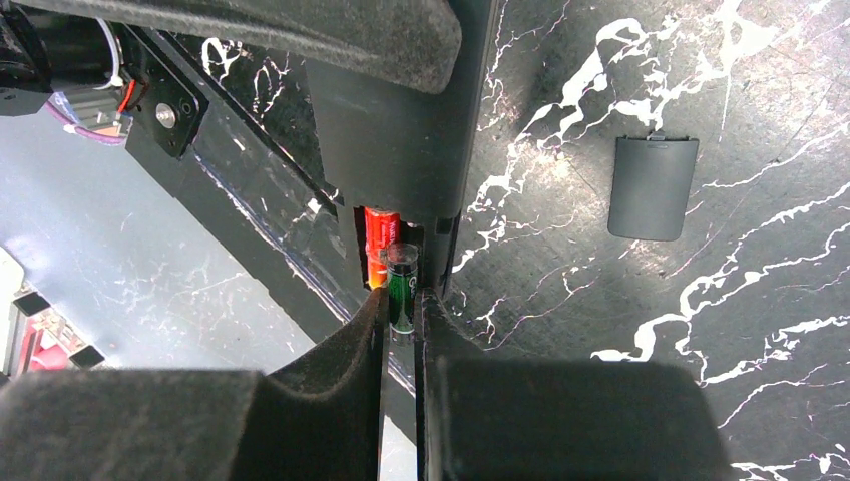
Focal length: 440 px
Need the left-right offset of the red battery @ x=382, y=220 wrt the fingertips.
left by 0.004 m
